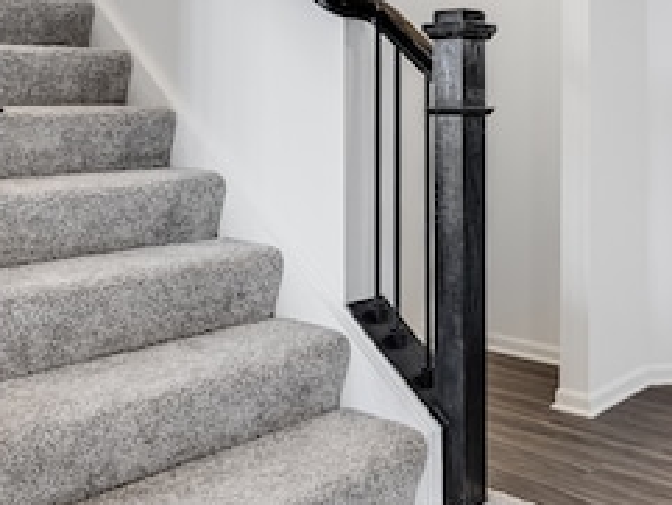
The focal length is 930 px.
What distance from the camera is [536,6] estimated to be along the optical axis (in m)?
4.00

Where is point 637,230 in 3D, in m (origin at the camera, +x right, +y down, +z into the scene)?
(1.22, -0.09, 3.64)

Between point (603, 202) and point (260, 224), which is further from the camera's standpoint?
point (603, 202)

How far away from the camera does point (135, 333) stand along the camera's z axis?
7.61 feet

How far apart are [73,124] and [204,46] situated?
17.3 inches

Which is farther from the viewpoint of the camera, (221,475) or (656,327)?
(656,327)

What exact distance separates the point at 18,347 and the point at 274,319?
0.68 metres

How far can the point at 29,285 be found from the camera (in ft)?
7.19

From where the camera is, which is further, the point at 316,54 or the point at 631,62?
the point at 631,62

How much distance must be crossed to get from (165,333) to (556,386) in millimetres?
1981

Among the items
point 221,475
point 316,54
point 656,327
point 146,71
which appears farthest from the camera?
point 656,327

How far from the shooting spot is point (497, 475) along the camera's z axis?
9.68 ft

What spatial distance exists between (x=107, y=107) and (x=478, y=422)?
1544 mm

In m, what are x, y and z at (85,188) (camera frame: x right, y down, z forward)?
(-0.64, -0.18, 2.52)

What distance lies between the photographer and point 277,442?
2.24m

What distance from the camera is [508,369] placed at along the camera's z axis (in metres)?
4.11

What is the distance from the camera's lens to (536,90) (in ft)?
13.5

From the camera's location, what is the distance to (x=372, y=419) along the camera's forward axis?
234 centimetres

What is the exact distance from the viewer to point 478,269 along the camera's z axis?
86.0 inches

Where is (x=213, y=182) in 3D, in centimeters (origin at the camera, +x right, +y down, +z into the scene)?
(-35, -21, 275)

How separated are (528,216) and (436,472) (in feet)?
7.04

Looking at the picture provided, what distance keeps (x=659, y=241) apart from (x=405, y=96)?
1.23 m

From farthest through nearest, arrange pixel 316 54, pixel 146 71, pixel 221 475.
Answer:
pixel 146 71 → pixel 316 54 → pixel 221 475
